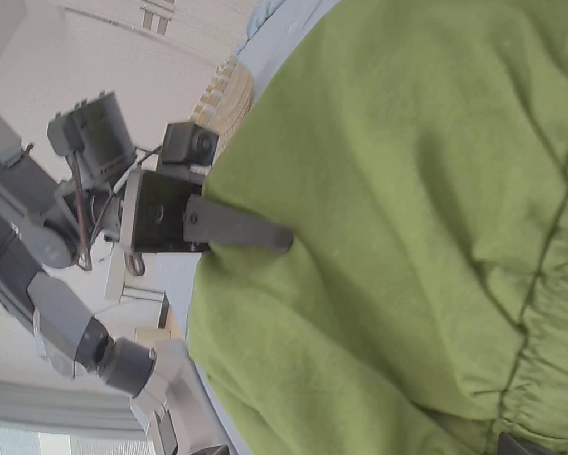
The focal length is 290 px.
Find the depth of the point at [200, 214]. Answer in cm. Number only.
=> 17.8
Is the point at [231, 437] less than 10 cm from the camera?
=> No
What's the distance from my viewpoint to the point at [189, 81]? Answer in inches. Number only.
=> 98.9
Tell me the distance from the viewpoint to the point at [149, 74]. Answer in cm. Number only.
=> 245.9
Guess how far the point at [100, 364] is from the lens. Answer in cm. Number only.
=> 36.0
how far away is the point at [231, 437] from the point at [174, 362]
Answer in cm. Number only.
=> 18.1
